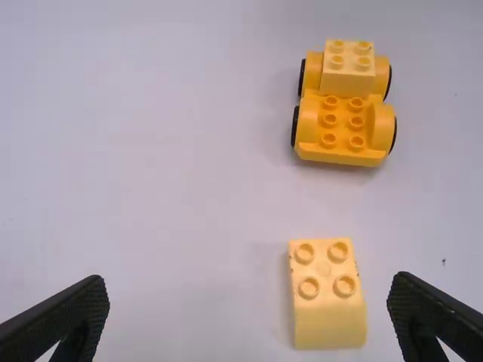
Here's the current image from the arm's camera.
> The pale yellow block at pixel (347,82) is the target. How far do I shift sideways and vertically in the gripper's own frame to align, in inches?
Aligning the claw with the pale yellow block at pixel (347,82) in the tool frame takes 2.5 inches to the right and 1.9 inches up.
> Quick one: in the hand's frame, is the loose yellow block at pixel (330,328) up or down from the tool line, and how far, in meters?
In gripper coordinates, the vertical correction needed to align with the loose yellow block at pixel (330,328) is 0.045 meters down.
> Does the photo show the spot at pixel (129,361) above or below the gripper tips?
In the photo, the spot at pixel (129,361) is below the gripper tips.
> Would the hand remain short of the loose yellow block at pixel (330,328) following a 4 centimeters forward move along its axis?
no
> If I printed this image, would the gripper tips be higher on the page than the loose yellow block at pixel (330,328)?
Yes.
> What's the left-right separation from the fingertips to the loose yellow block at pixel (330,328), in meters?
From here, 0.037 meters to the right.
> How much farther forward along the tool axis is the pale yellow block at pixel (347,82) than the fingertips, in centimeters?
12.5 centimeters.
